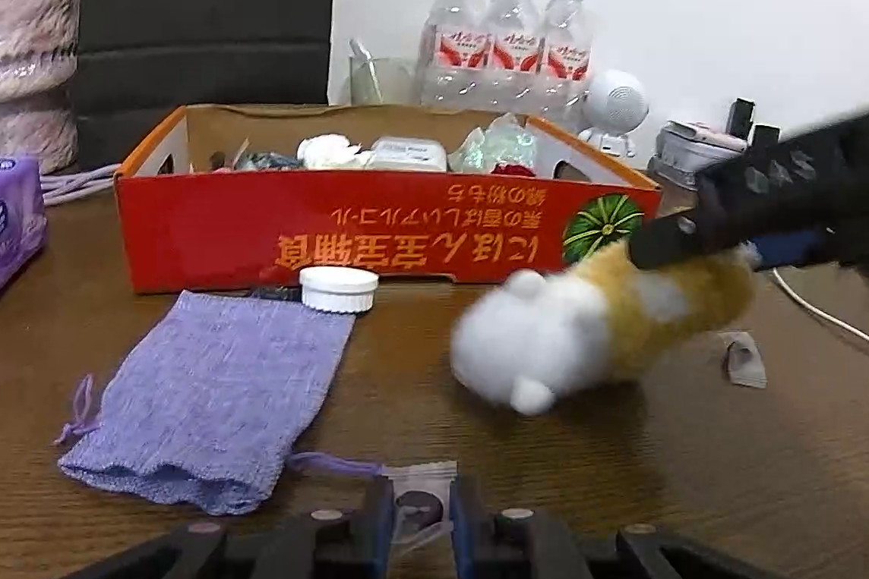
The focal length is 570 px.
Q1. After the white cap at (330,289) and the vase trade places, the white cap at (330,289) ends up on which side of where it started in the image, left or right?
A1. Left.

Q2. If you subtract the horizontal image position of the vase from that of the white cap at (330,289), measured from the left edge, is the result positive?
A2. Yes.

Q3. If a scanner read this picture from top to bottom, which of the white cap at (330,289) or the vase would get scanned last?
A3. The white cap.

